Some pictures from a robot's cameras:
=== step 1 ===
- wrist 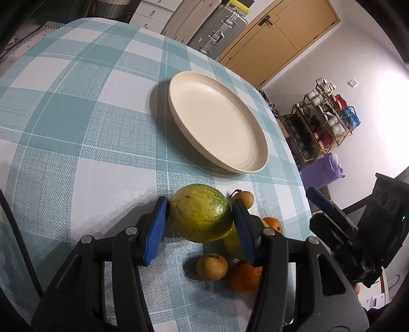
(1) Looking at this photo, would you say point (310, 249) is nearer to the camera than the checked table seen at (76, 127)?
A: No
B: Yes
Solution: B: Yes
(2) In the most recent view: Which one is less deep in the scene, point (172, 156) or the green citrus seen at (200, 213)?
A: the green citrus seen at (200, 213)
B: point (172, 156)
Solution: A: the green citrus seen at (200, 213)
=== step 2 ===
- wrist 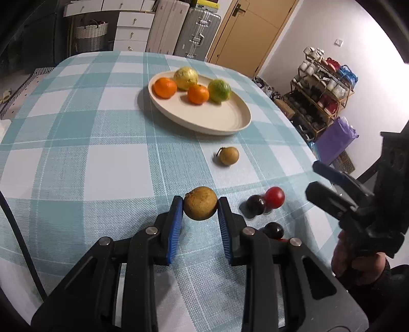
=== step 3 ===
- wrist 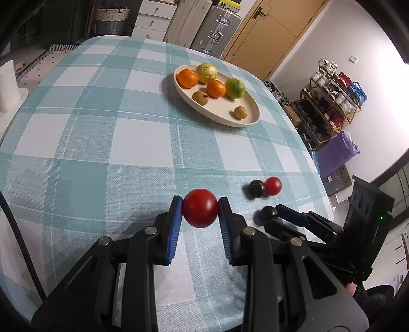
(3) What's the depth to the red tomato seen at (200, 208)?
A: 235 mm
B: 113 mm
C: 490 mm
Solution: B: 113 mm
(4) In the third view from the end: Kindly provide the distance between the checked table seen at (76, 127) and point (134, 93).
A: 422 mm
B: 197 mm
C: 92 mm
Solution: C: 92 mm
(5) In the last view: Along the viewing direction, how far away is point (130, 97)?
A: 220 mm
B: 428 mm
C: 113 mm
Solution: A: 220 mm
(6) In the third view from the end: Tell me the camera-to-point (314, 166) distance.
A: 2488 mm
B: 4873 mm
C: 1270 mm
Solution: C: 1270 mm
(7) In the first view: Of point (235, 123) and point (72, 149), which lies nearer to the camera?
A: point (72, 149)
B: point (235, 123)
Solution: A: point (72, 149)
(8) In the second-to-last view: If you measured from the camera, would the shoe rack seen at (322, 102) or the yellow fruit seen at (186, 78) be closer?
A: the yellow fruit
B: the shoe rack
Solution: A: the yellow fruit
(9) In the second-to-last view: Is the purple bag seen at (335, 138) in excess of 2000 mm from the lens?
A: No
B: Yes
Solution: A: No
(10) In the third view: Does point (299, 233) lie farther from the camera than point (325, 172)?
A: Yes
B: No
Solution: B: No
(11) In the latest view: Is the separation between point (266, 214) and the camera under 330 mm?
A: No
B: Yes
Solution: B: Yes
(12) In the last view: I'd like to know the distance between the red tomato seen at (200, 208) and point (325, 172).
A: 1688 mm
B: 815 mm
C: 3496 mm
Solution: A: 1688 mm
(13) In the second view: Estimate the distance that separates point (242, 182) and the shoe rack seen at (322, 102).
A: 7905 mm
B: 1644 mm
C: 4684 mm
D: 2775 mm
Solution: B: 1644 mm
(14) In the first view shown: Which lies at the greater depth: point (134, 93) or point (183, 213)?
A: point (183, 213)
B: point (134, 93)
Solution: B: point (134, 93)
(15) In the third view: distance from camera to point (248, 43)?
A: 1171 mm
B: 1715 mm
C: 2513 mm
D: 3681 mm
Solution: B: 1715 mm
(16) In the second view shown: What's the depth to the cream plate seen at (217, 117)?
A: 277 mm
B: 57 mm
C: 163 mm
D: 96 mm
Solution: A: 277 mm
